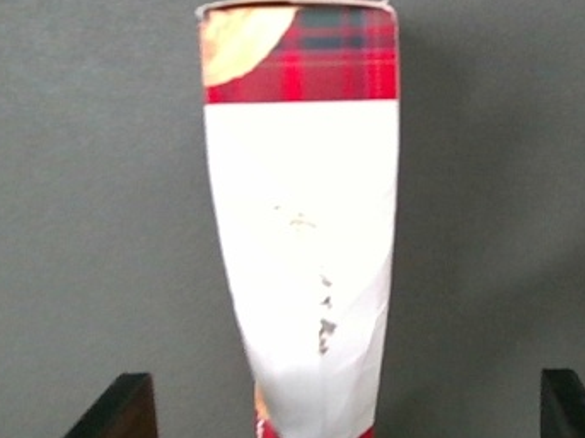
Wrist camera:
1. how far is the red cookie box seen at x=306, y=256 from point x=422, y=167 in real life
0.098 m
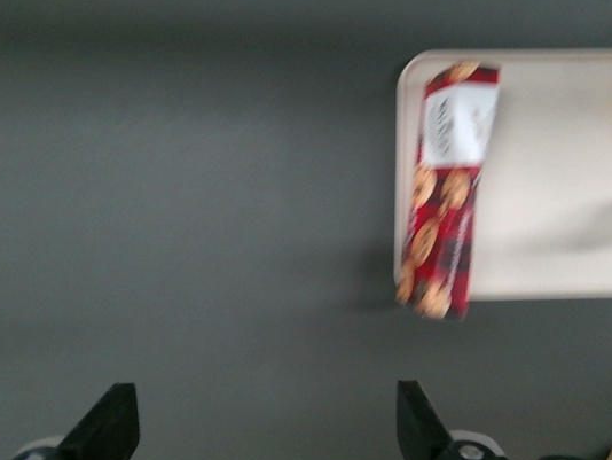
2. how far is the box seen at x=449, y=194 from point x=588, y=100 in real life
0.211 m
